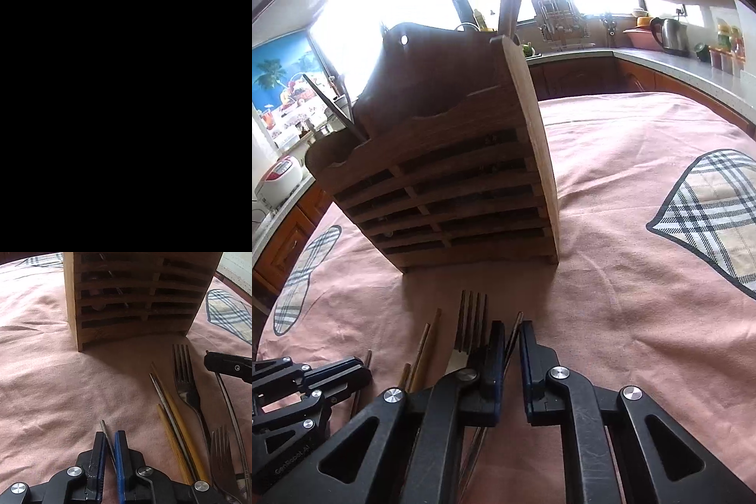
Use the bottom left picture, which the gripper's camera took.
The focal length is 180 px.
Input: the surface at x=17, y=313 or the thin metal chopstick near x=104, y=429 nearer to camera
Output: thin metal chopstick near x=104, y=429
Input: Is the surface at x=108, y=458 further back in the scene than the slatted wooden utensil holder near x=134, y=284?
Output: no
Input: Please give distance of the slatted wooden utensil holder near x=134, y=284 from the thin metal chopstick near x=104, y=429. Report lengths in inches.
Output: 4.7
Input: What's the 3D distance the surface at x=240, y=287 to the surface at x=91, y=429 in inches?
Output: 21.9
Input: Next: the surface at x=240, y=287 or the surface at x=20, y=485, which is closer to the camera?
Output: surface at x=20, y=485
Input: How far is the surface at x=91, y=429 from me, looking through this camera in inches?
Output: 5.0
